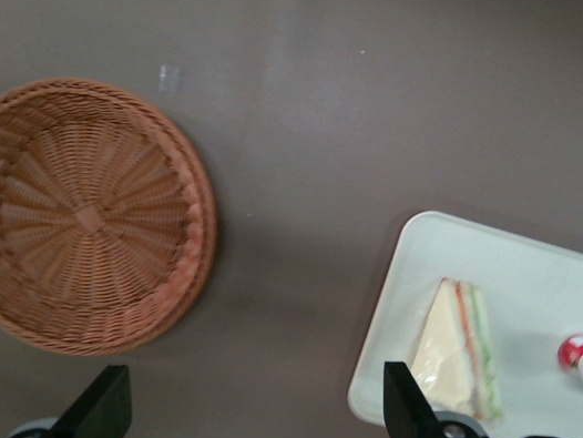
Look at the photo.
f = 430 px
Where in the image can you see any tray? (x=532, y=273)
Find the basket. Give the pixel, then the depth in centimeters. (x=73, y=211), 49.4 centimetres
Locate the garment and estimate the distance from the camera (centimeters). no garment visible
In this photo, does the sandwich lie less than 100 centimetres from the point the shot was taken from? yes
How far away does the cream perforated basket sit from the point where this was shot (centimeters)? not found
